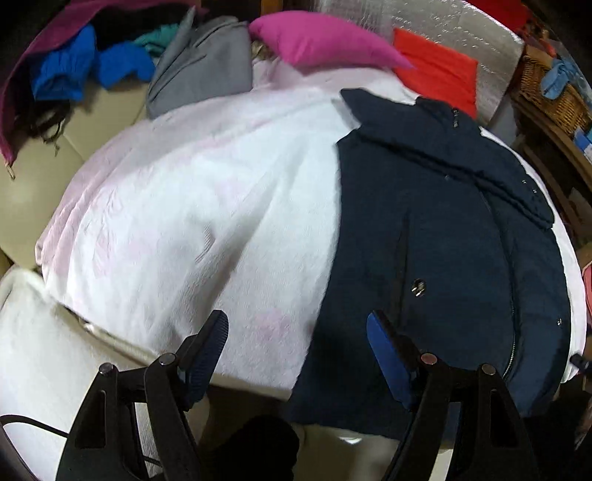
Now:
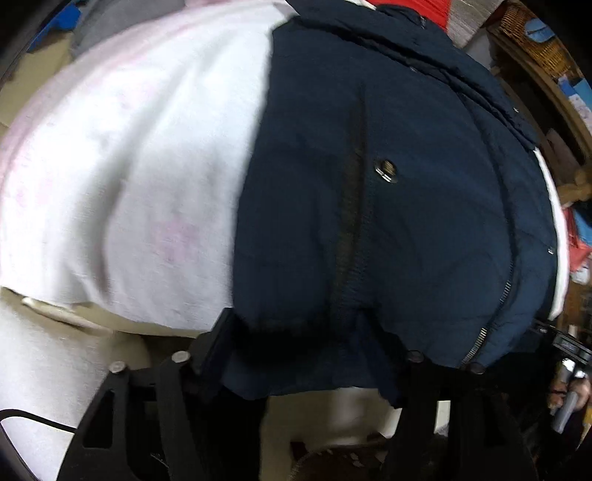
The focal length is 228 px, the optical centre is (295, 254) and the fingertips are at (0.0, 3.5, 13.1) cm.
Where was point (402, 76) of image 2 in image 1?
[438, 189]
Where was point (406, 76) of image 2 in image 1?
[441, 188]
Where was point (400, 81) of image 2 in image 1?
[436, 195]
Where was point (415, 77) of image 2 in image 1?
[448, 186]
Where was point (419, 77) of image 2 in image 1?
[451, 186]
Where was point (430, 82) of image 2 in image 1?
[460, 188]
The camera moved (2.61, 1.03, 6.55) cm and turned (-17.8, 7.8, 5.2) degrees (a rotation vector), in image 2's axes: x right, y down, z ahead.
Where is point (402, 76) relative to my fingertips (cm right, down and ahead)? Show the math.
In image 1: (438, 189)
Lens distortion: too large to triangulate
Depth by eye ≈ 14.1 cm
Right of the camera ≈ 9.6 cm
Down from the camera ≈ -16.1 cm
From the fingertips = (right, down, depth) − fingertips = (9.6, -16.1, 14.1) − (0.0, 3.5, 13.1) = (9.6, -19.6, 1.0) cm
Would closing now pinch that exact spot? no
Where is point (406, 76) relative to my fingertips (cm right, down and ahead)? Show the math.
In image 1: (441, 188)
Lens distortion: too large to triangulate
Depth by eye ≈ 14.3 cm
Right of the camera ≈ 10.2 cm
Down from the camera ≈ -16.4 cm
From the fingertips = (right, down, depth) − fingertips = (10.2, -16.4, 14.3) − (0.0, 3.5, 13.1) = (10.2, -19.9, 1.2) cm
Would closing now pinch that exact spot? no
